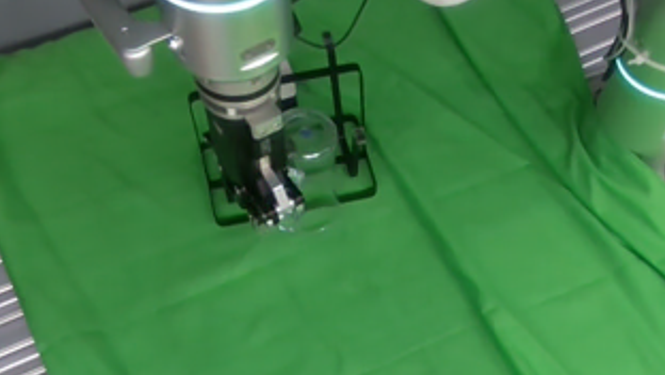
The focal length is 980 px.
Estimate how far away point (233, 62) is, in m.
0.725
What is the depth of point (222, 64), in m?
0.726
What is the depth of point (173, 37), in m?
0.722
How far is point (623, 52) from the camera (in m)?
1.073
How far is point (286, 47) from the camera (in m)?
0.751
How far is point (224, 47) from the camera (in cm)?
71.2
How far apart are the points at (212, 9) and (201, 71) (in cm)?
5.7
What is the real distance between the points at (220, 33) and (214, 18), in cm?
1.1
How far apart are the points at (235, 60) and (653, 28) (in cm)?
48.5
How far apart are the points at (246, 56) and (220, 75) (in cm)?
2.7
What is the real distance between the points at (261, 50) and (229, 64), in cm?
2.6
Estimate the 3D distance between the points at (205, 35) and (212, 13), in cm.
1.7
